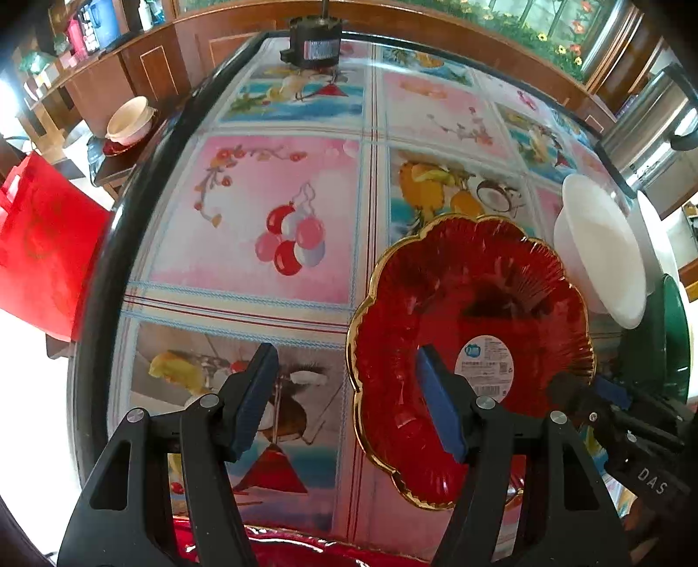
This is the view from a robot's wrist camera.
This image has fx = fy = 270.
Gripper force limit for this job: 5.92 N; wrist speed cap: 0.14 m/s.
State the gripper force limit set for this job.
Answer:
The gripper force limit is 5.92 N.
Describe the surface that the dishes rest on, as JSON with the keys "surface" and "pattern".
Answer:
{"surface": "table with a printed covering", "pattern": "squares with fruit pictures"}
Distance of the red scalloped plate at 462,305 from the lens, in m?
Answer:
0.144 m.
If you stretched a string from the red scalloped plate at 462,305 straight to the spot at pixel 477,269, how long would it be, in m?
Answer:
0.023 m.
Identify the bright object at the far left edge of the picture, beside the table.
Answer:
It is a bright red object that looks like a bag.
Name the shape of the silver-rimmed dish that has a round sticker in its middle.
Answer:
The dish with the sticker has a gold rim, not a silver one, and its edge is scalloped.
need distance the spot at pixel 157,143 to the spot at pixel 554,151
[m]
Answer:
0.428 m.
